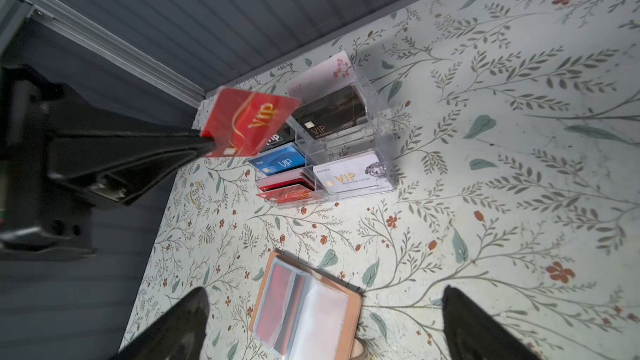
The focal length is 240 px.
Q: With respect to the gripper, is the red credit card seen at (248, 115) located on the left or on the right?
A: Left
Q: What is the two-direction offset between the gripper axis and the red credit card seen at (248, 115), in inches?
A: Left 2.0in, then up 1.7in
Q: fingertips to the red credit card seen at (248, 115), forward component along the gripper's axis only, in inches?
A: About 3.7in
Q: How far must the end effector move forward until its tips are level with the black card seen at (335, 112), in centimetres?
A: About 20.9cm
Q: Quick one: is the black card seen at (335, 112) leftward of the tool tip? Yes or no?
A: No
